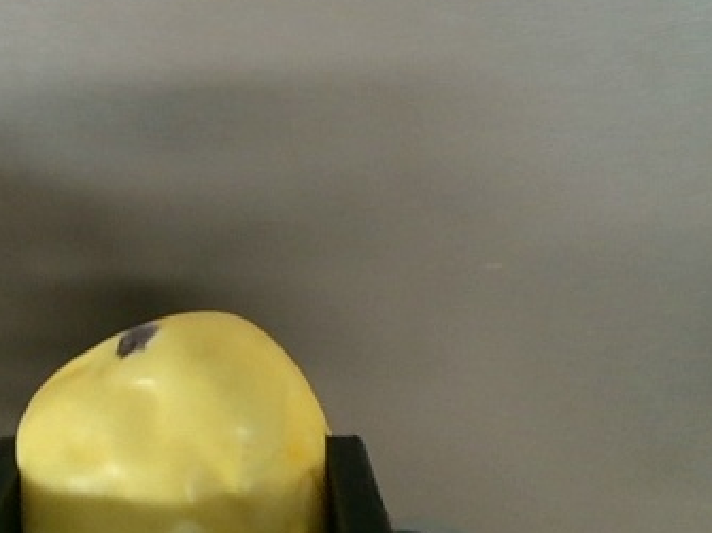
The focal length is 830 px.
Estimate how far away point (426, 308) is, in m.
0.30
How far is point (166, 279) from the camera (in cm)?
32.8
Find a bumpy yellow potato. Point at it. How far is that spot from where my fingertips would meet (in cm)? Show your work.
Where the fingertips would meet: at (180, 474), depth ≈ 16.4 cm
Bumpy yellow potato: at (171, 449), depth ≈ 12.8 cm
Ahead = object depth - fingertip depth = 12.8 - 16.4 = -3.6 cm
Right of the fingertips ≈ 0.1 cm
Down from the fingertips ≈ -1.7 cm
Distance = sqrt(ahead^2 + right^2 + down^2) = sqrt((-3.6)^2 + 0.1^2 + (-1.7)^2) = 4.0 cm
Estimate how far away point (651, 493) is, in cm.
28.8
